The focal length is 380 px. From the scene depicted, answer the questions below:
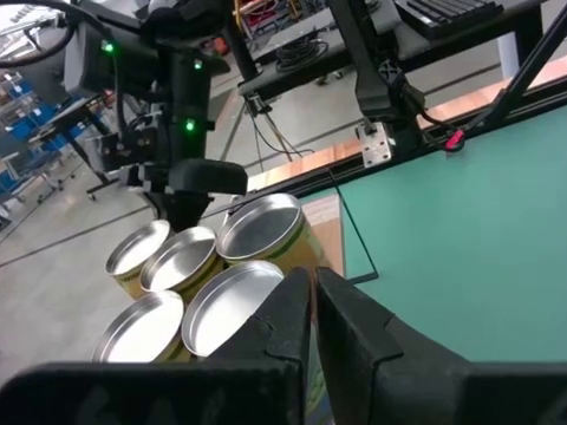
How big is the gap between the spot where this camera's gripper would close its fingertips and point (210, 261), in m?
0.168

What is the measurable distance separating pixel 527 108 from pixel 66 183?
566.5cm

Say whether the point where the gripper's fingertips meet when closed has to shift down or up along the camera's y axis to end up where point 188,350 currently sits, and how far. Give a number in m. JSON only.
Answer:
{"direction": "down", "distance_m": 0.059}

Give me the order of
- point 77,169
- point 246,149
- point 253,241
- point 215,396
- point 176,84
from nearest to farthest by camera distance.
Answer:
point 215,396
point 253,241
point 176,84
point 246,149
point 77,169

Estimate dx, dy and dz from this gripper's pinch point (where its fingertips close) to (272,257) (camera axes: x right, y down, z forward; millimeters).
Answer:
(-15, 9, 135)

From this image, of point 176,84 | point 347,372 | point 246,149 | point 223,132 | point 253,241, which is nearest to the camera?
point 347,372

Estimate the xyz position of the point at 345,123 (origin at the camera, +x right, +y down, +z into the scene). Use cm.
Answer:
(48.6, -70.2, 303.4)

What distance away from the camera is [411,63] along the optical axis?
0.948 m

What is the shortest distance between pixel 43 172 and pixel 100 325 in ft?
12.737

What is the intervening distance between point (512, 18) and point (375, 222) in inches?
25.68

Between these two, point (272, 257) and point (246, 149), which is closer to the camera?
point (272, 257)

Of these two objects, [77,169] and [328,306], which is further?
[77,169]

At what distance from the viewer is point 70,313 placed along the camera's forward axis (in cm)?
258.5

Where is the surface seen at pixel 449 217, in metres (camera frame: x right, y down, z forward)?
(0.230, 0.008, 0.535)

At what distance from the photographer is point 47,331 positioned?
8.298 feet

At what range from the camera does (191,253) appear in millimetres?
288

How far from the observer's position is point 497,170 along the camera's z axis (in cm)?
56.4

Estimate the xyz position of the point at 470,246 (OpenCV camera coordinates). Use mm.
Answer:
(235, 42, 483)

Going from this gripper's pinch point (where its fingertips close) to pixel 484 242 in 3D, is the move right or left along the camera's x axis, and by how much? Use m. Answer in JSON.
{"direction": "right", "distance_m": 0.242}

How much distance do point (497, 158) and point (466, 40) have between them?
1.567 feet

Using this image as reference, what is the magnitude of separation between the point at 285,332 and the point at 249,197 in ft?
2.530

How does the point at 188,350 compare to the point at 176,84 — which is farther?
the point at 176,84

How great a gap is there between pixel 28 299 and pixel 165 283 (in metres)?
3.472

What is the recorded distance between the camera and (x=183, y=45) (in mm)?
354

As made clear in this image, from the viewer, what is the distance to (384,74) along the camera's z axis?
60.2 centimetres

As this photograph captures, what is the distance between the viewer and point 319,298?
0.294ft

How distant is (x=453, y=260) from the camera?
47.7 centimetres
